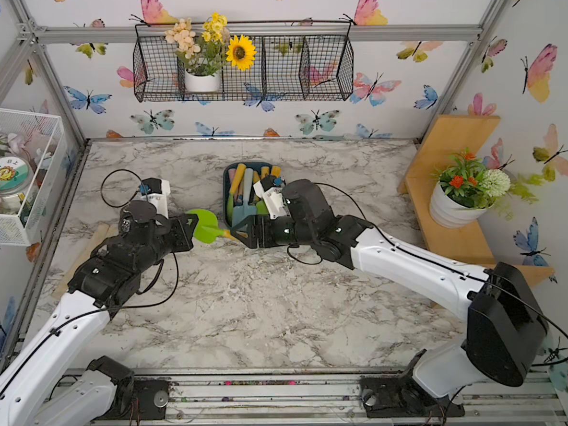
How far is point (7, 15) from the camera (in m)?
0.883
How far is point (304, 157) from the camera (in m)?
1.194
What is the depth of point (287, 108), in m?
1.192
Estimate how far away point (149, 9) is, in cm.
92.8
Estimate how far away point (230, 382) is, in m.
0.784
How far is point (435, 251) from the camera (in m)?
0.901
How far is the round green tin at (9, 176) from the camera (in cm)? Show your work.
Actual size ≈ 7.6 cm
Endpoints: (9, 156), (9, 195)
Apparent size = 195 - 156 = 39 px
Focal length ≈ 360 px
Depth = focal length × actual size / apparent size = 360 × 7.6 / 39 = 70.2 cm
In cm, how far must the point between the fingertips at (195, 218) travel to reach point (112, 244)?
22.8
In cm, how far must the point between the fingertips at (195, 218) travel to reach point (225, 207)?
23.7
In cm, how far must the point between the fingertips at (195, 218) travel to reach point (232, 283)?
25.1
